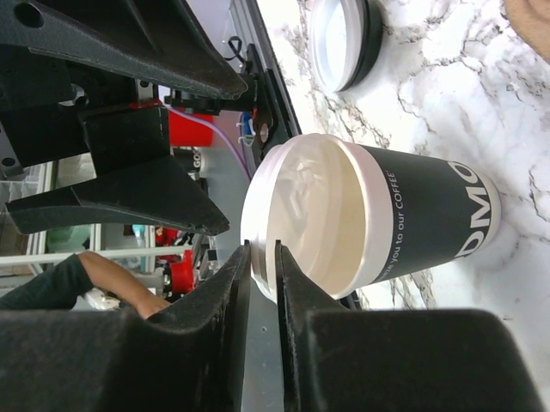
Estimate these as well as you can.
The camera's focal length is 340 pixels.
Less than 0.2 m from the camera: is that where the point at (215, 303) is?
yep
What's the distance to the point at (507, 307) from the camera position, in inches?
I'd say 7.9 in.
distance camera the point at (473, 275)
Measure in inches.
8.7 in or so.
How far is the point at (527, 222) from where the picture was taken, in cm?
Somewhere near 18.9 cm.
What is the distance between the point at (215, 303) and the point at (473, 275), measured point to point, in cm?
The distance is about 20.0 cm.
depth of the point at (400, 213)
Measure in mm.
It's about 156 mm away.
